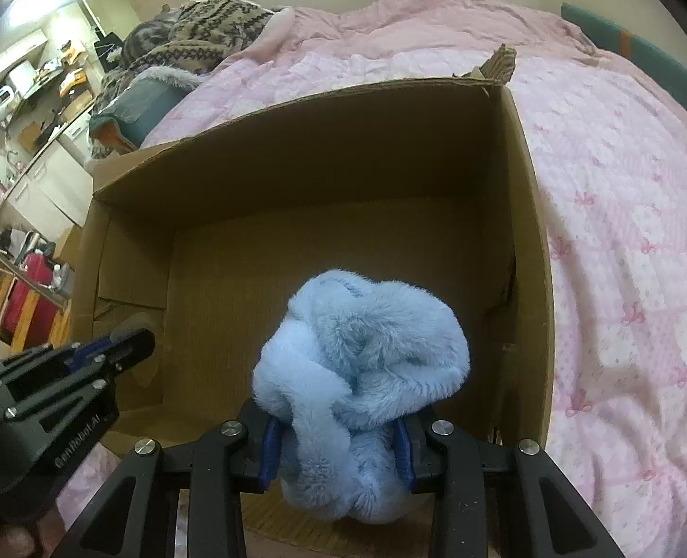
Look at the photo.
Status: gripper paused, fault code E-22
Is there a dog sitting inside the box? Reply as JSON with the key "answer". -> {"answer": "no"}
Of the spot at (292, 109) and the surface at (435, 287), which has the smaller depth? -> spot at (292, 109)
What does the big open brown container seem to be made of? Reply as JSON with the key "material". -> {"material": "cardboard"}
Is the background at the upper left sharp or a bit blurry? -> The background at the upper left looks a bit blurry.
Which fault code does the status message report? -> The status message reports fault code E-22.
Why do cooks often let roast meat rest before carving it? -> Resting lets the meat hold on to more of its juices when it is cut.
